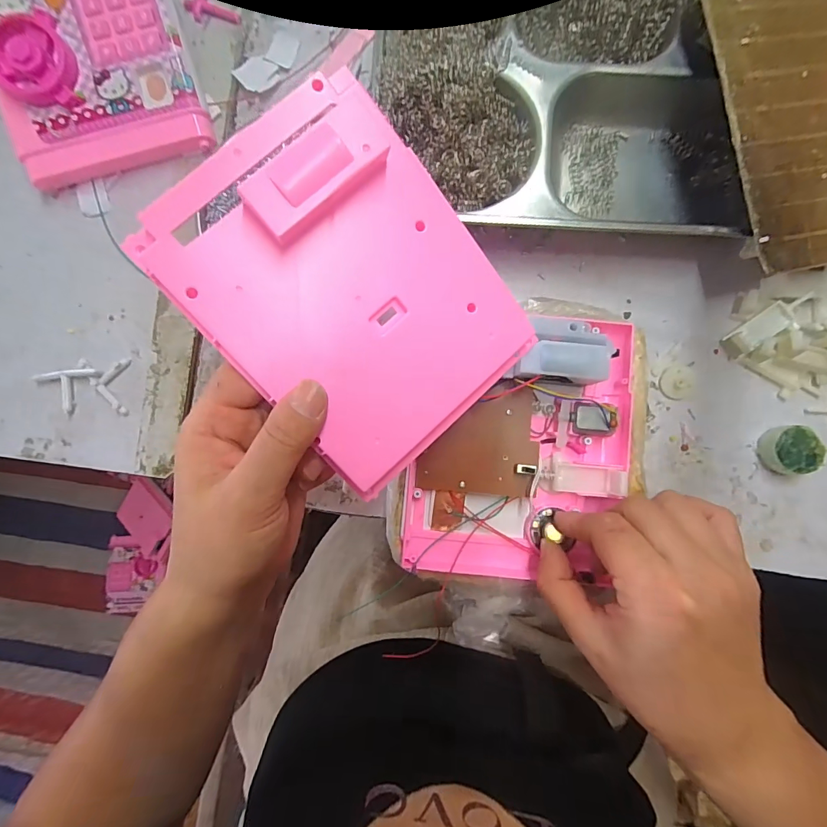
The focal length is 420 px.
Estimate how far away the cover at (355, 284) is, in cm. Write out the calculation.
Endpoints: (221, 146), (469, 407)
Physical span: about 16.0 cm
Apparent span = sqrt((469 - 221)^2 + (407 - 146)^2) = 360 px
Depth = focal length * physical span / apparent span = 420 * 16.0 / 360 = 18.7 cm
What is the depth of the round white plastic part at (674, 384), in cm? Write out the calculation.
Endpoints: (657, 382), (695, 382)
Physical span: about 2.7 cm
Apparent span = 695 - 657 = 38 px
Depth = focal length * physical span / apparent span = 420 * 2.7 / 38 = 29.8 cm
